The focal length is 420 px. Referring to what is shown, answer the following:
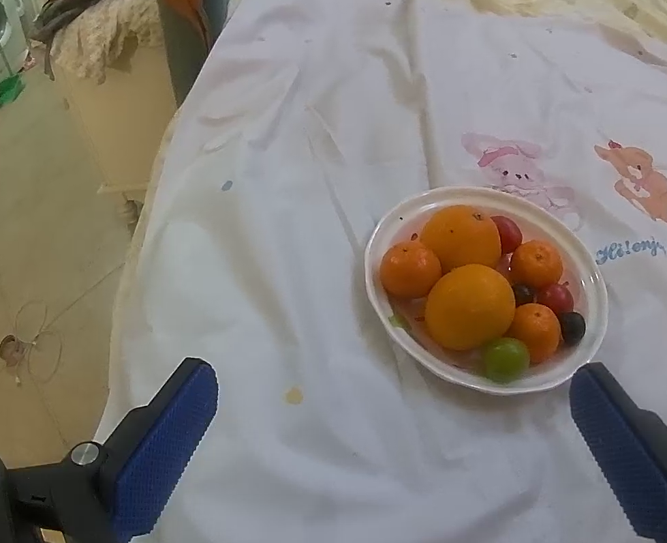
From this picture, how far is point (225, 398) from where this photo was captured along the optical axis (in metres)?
0.242

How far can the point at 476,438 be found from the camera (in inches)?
9.56

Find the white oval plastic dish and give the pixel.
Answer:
(590, 277)

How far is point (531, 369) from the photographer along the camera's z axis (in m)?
0.266

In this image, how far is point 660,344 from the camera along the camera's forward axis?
0.265 m

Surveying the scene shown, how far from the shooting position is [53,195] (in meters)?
1.134

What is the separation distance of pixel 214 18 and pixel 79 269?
2.617 feet

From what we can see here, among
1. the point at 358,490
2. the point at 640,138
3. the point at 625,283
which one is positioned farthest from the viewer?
the point at 640,138

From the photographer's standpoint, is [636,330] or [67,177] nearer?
[636,330]

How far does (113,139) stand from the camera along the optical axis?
2.663ft

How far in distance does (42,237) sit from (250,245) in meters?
1.091

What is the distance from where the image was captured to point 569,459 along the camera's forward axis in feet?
0.747

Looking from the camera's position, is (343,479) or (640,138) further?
(640,138)

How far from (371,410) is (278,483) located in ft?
0.247

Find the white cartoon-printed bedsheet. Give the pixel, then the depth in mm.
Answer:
(322, 488), 215 mm

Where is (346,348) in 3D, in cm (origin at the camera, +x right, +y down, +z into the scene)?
(0.8, 5.1, 27.7)

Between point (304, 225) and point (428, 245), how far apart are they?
0.099 meters

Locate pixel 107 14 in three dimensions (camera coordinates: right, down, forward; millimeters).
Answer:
(-419, -435, 562)

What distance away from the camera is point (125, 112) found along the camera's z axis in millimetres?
755
